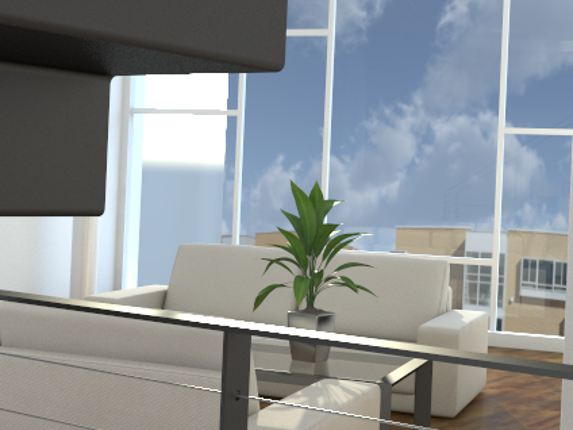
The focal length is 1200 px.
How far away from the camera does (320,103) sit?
720 centimetres

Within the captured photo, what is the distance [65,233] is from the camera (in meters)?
6.85

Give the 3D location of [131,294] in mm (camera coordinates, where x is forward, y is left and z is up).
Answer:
(5284, 686, -350)

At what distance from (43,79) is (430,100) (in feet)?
19.2

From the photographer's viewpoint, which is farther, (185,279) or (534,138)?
(534,138)

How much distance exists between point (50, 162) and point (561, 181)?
228 inches

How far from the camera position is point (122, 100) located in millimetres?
7503

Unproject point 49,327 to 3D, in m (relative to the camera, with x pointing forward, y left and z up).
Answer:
(2.82, 0.56, -0.27)

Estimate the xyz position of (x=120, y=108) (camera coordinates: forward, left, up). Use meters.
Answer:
(7.49, 1.04, 0.67)

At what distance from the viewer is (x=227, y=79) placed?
737cm

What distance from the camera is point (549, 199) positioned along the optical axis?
22.5 ft

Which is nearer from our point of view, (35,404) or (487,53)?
(35,404)

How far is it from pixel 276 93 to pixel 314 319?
349 centimetres

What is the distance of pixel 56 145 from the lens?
1.33 metres

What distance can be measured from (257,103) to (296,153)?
396 millimetres

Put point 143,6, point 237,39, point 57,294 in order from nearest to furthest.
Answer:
point 143,6 < point 237,39 < point 57,294

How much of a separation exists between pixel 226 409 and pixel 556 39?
5.78m

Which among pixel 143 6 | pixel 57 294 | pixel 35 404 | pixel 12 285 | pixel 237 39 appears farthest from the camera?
pixel 57 294

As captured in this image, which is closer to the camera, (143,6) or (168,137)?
(143,6)

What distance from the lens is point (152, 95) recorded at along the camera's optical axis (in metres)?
7.51

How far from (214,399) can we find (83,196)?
132cm

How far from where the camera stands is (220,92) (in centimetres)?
738

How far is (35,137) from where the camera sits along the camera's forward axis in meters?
1.30
